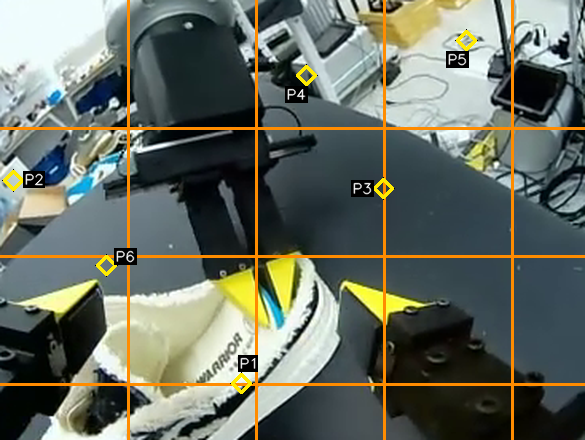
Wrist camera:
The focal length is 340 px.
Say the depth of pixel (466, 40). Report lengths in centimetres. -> 167.1 centimeters
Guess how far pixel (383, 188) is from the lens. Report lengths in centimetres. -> 27.7 centimeters
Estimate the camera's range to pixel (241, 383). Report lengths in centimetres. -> 15.2 centimeters
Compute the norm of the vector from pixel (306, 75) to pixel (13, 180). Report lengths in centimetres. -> 316.3 centimeters
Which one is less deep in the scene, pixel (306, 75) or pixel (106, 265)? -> pixel (106, 265)
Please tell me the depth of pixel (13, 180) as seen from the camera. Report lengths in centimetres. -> 262.5 centimeters
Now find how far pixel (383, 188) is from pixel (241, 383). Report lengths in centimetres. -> 19.1 centimeters
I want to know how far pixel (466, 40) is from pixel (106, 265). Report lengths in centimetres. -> 217.2 centimeters
